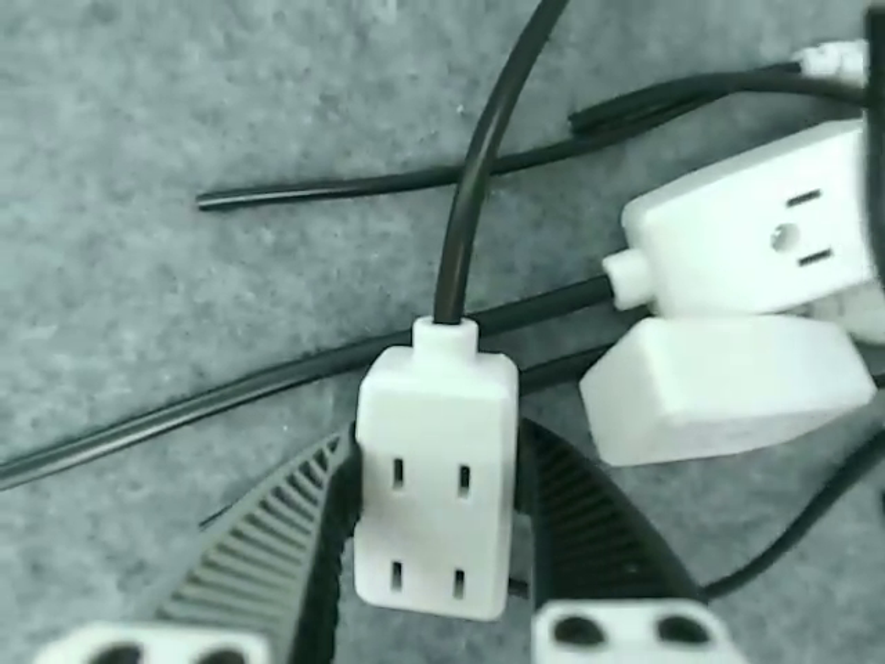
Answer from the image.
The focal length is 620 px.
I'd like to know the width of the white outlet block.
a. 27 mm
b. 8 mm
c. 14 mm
a
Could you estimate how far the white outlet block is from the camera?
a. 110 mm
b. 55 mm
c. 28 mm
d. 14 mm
a
